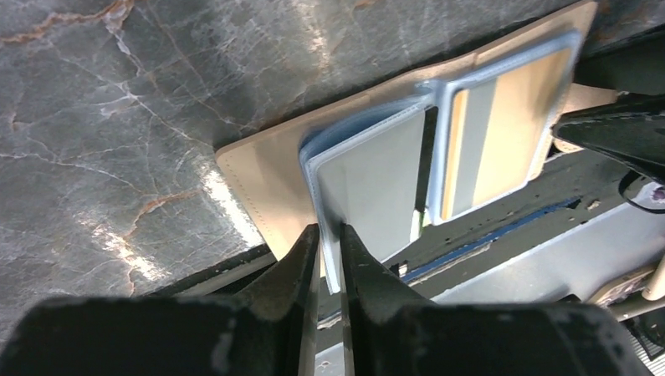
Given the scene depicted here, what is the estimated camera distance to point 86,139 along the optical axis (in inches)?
4.23

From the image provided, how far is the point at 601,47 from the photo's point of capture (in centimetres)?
15.6

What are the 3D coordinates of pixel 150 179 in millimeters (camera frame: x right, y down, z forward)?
(-63, -3, 125)

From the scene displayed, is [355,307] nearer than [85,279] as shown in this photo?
Yes

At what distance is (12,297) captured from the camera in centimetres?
13.8

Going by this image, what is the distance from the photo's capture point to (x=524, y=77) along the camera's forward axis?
0.467 feet

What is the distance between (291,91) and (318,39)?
19 mm

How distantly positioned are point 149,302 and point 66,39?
8.8 centimetres

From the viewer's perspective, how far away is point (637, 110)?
12.7 centimetres

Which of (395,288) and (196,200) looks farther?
(196,200)

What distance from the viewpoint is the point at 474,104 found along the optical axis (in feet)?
0.47

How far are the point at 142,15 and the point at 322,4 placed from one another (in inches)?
1.91

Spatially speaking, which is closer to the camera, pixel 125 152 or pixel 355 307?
pixel 355 307

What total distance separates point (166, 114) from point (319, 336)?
0.20 meters

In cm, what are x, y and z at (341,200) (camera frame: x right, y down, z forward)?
(0.4, 0.5, 15.2)

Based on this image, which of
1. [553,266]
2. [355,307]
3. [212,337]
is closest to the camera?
[212,337]

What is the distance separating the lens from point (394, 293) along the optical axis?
80 millimetres

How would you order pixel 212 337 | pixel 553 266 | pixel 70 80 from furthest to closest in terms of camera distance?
pixel 553 266, pixel 70 80, pixel 212 337

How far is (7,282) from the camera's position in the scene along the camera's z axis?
13.3cm

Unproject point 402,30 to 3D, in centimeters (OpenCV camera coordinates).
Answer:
(2.4, -5.3, 12.1)

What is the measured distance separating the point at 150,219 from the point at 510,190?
0.18 m

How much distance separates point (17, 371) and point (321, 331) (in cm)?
24.2

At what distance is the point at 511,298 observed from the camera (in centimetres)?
38.1
